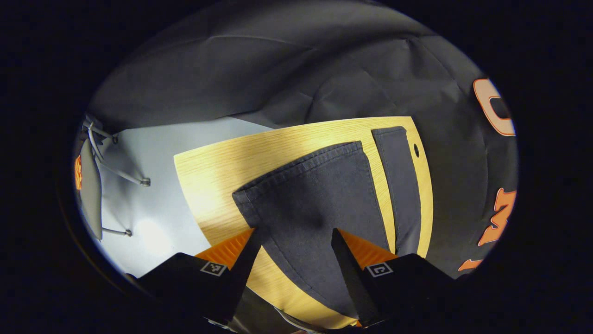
Q1. Which is the more faraway one, the light wooden table at [278, 153] or the point at [247, 233]?
A1. The light wooden table at [278, 153].

Q2. which one is more distant the point at [312, 133] or the point at [212, 151]
A2. The point at [312, 133].

Q3. What depth does the camera see the point at [229, 185] at? Roughly is fine.
A3. Around 0.13 m.

Q4. What is the distance between the camera and the point at [234, 160]? Roughly is fine.
A4. Around 0.14 m.

